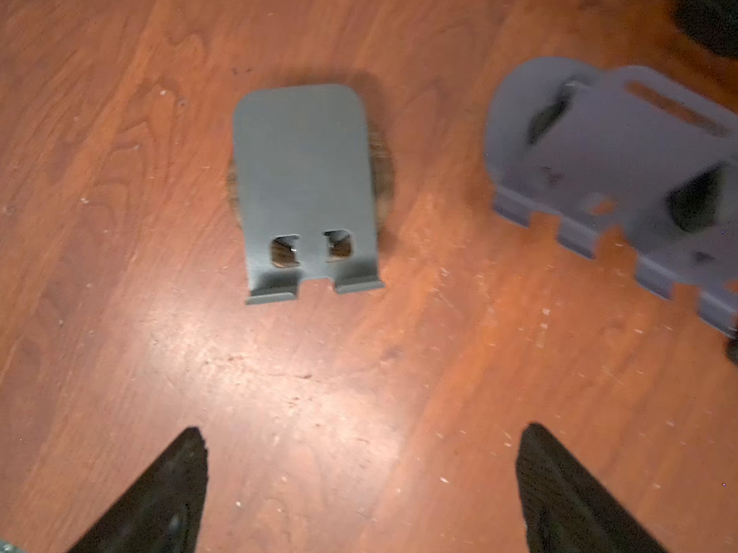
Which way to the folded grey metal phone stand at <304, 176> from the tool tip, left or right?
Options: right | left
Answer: left
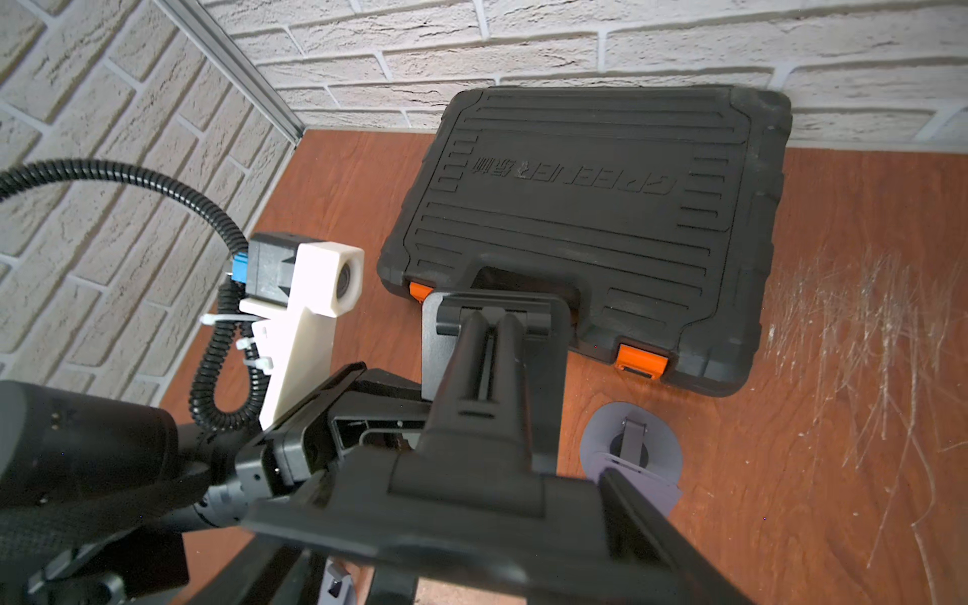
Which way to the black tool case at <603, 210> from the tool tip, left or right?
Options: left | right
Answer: right
